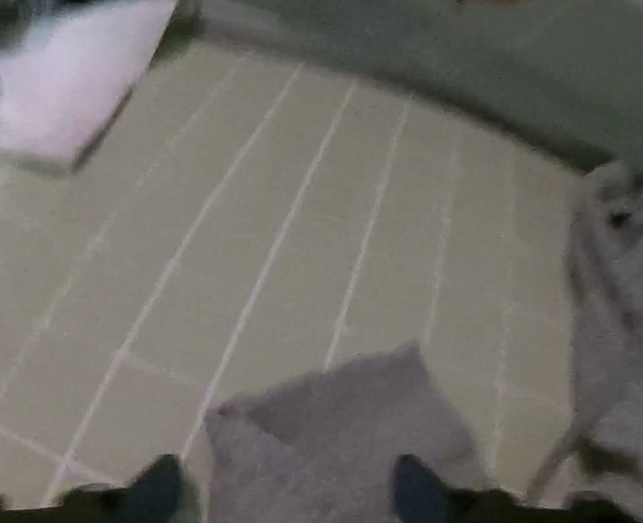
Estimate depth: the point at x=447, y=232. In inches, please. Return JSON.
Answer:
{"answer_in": 10.0}
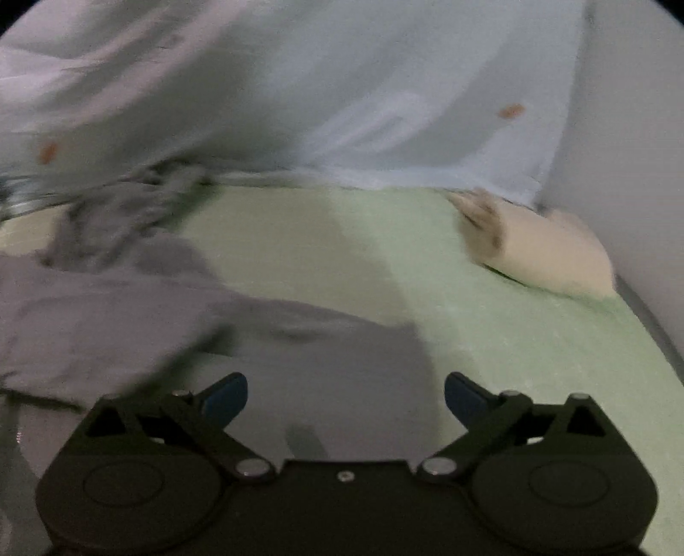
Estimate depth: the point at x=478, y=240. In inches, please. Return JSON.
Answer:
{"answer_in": 15.4}
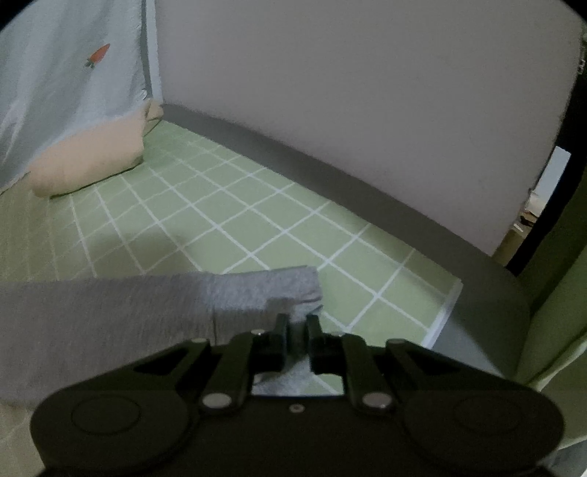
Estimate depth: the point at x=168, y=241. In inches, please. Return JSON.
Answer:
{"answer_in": 8.4}
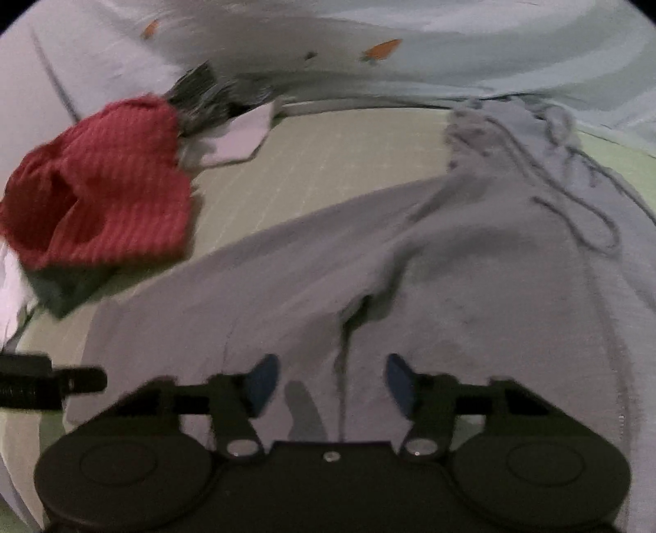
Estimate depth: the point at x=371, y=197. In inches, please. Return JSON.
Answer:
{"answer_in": 10.2}
